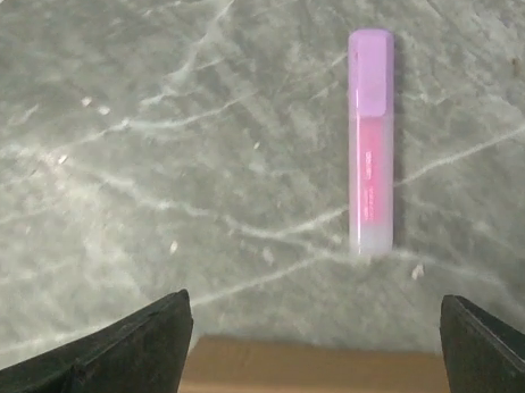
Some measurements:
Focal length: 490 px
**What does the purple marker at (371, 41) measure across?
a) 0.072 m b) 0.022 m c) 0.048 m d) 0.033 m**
b

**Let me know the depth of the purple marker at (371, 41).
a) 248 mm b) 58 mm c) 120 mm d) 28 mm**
a

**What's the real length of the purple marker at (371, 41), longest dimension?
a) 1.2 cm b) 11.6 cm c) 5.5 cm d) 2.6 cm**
b

